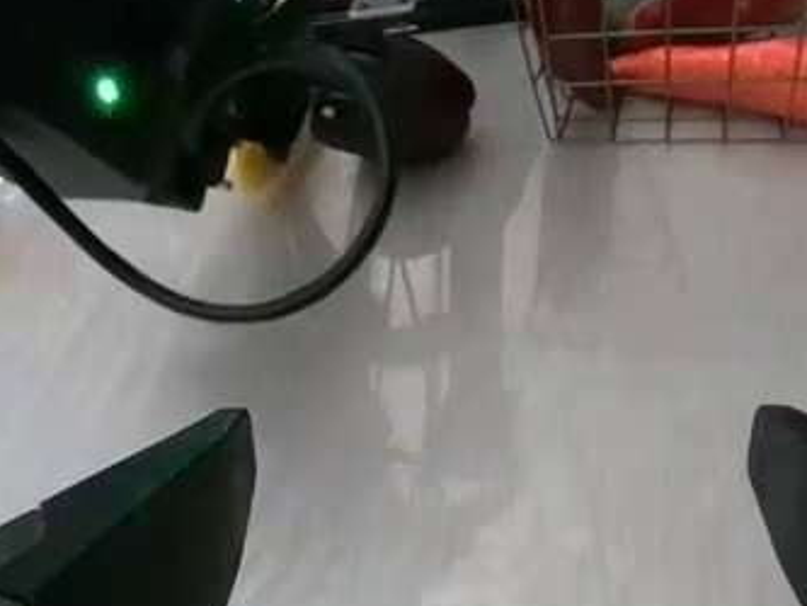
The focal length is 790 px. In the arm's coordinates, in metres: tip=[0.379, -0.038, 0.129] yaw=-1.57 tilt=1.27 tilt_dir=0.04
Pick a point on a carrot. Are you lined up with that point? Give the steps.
Carrot: pixel (791, 76)
Where the gripper would land if lowered vertically: below the image
Gap right in the image ≈ 0.154 m
Gap up in the image ≈ 0.291 m
Image right, in the arm's axes = (cos(yaw), sin(yaw)) = (cos(-1.57), sin(-1.57)) = (0.001, -1.000)
Image up, in the arm's axes = (-sin(yaw), cos(yaw)) = (1.000, 0.001)
Move = gap right * image right + gap up * image up = 0.154 * (0.001, -1.000) + 0.291 * (1.000, 0.001) = (0.291, -0.154) m
New position = tip + move = (0.379, -0.038) + (0.291, -0.154) = (0.670, -0.192) m
Distance to move = sqrt(0.291^2 + (-0.154)^2) = 0.329 m
Lined up (within 0.02 m)? 0.329 >= 0.02, so no
